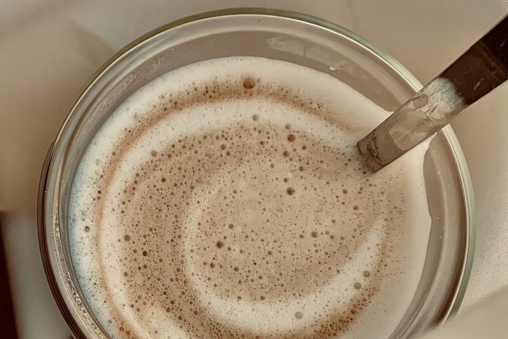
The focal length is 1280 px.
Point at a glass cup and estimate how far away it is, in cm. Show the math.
Pixel: (283, 48)
Edge pixels: (41, 250), (454, 133)
Size in the image = √((454 - 41)² + (250 - 133)²) = 429 px
Actual size ≈ 8.4 cm
Depth = focal length · actual size / size in the image = 1280 · 8.4 / 429 = 25.1 cm
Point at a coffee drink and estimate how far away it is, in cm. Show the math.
Pixel: (245, 230)
Edge pixels: (85, 151), (406, 308)
Size in the image = √((406 - 85)² + (308 - 151)²) = 357 px
Actual size ≈ 7.3 cm
Depth = focal length · actual size / size in the image = 1280 · 7.3 / 357 = 26.2 cm
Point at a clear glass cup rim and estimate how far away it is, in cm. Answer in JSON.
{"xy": [96, 334], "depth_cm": 25.2}
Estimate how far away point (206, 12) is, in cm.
25.4
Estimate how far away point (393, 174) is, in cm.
26.0
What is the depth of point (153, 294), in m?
0.260
